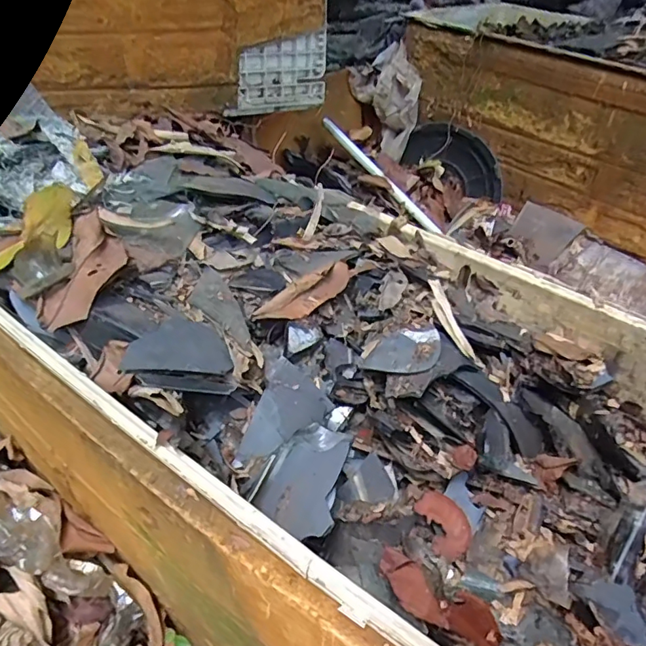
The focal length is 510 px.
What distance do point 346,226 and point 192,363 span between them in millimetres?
346

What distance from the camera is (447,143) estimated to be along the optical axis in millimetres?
1410

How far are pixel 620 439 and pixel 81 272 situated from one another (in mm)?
681

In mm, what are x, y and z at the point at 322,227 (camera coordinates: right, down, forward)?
(0, -143, 759)

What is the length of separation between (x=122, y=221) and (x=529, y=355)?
0.564m

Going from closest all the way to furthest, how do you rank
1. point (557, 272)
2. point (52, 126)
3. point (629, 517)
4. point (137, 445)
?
point (137, 445) < point (629, 517) < point (52, 126) < point (557, 272)

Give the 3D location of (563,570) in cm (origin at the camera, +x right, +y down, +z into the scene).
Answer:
(25.9, 26.6, 54.7)

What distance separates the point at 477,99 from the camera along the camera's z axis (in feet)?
4.355

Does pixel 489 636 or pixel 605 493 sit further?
pixel 605 493

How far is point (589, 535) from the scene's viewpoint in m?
0.572

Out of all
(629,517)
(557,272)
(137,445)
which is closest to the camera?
(137,445)

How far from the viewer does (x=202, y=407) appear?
55.7 centimetres

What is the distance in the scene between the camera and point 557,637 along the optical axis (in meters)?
0.509

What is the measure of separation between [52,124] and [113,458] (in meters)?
0.674

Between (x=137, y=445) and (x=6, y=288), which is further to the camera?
(x=6, y=288)

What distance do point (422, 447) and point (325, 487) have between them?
162 mm

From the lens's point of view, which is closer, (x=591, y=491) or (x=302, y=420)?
(x=302, y=420)

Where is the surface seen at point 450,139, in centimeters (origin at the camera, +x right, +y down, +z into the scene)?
(35.2, -50.7, 140.3)

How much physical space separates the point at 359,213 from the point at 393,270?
0.422ft

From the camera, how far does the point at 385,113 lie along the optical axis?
4.731ft

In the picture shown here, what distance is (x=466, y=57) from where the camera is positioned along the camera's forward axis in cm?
128.3

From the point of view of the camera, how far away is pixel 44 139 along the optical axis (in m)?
0.734

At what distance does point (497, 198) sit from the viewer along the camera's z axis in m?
1.404
